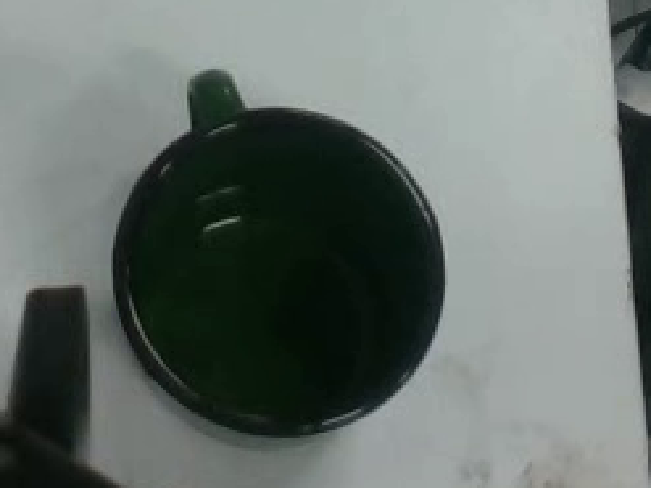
The physical width of the green mug at 280,273 comes out to 9.1 centimeters.
The distance separating the handle at 214,101 and the green mug at 280,273 is roughly 7.4 centimeters.
In camera coordinates, the handle at 214,101 has a depth of 46.7 centimeters.
From the viewpoint of this photo, the green mug at 280,273 is 50.9 centimeters away.
